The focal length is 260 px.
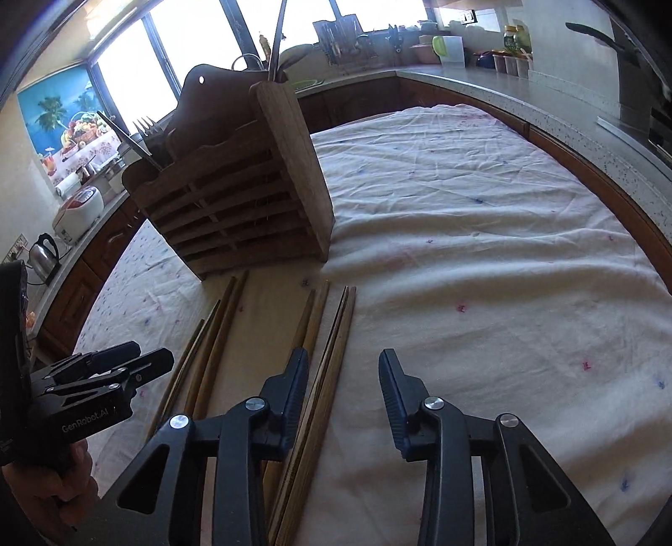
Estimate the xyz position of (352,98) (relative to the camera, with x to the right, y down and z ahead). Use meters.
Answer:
(0.049, -0.882, 0.963)

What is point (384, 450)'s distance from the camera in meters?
0.107

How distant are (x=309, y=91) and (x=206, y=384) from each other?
4.105 ft

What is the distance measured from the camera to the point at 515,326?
0.125 m

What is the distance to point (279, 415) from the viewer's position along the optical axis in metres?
0.074

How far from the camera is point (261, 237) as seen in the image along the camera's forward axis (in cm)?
19.2

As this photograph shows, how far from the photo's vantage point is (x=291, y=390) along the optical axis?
0.282ft

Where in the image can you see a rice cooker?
(80, 210)

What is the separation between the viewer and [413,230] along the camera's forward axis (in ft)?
0.640

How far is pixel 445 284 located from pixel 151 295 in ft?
1.030

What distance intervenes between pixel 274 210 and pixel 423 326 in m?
0.123

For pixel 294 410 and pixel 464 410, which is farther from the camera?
pixel 464 410

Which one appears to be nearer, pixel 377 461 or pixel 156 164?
pixel 377 461

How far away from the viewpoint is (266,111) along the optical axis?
0.117m

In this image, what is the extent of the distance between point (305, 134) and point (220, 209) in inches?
3.38

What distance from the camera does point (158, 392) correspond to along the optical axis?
162 mm

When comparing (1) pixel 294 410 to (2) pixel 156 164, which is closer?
(1) pixel 294 410

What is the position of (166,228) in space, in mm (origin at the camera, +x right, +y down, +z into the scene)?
(-155, -53, 186)
